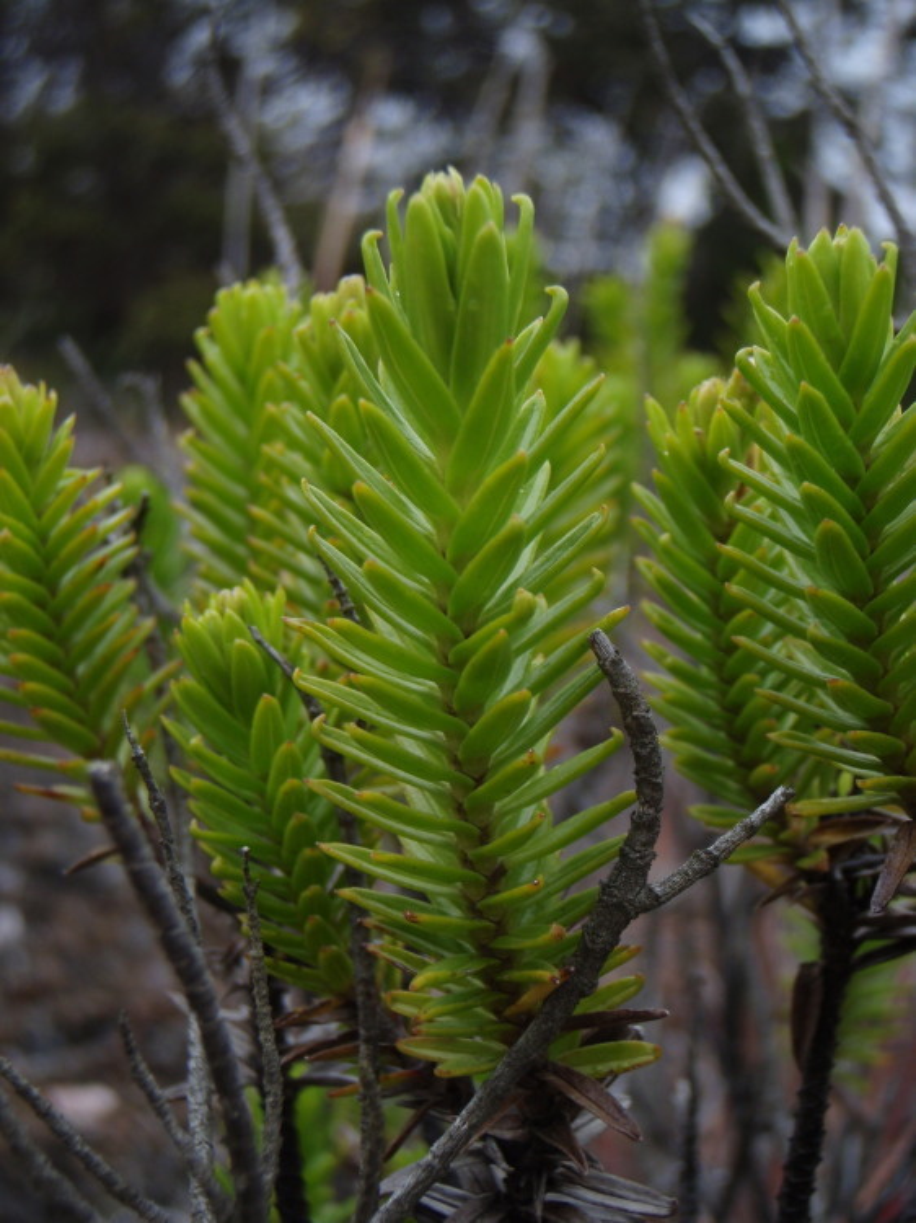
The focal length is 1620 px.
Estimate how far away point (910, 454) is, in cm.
20.6
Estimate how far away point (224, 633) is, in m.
0.23
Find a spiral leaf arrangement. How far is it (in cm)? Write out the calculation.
Position in the image: (462, 636)
Edges: (442, 180), (488, 1067)
Apparent size = √((488 - 442)² + (1067 - 180)²) = 888 px
Real size ≈ 11.3 cm
Distance from the camera = focal length · real size / apparent size = 1620 · 11.3 / 888 = 20.6 cm
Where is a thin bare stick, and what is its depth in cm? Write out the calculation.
Position in the image: (264, 1033)
Edges: (245, 847), (271, 1189)
Apparent size = √((271 - 245)² + (1189 - 847)²) = 343 px
Real size ≈ 4.0 cm
Distance from the camera = focal length · real size / apparent size = 1620 · 4.0 / 343 = 18.9 cm
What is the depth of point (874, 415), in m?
0.21
